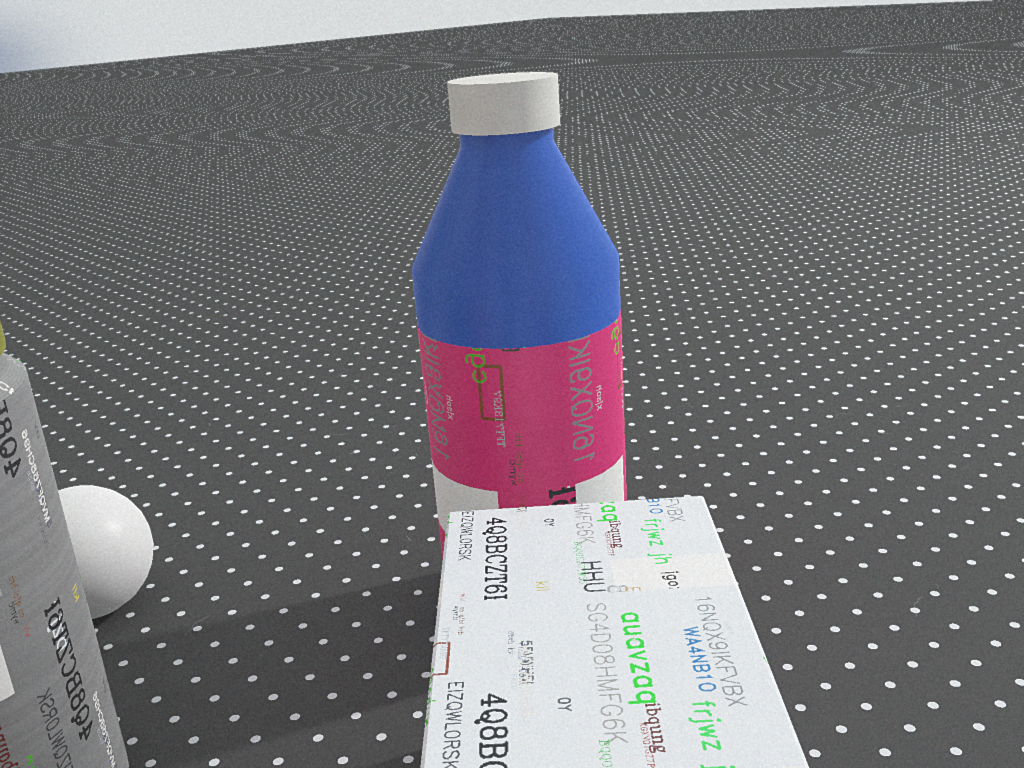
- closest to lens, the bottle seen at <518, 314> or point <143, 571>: The bottle seen at <518, 314>
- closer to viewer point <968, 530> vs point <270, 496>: Point <968, 530>
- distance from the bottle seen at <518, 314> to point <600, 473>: 5.7 centimeters
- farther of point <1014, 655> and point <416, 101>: Point <416, 101>
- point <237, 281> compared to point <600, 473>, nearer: Point <600, 473>
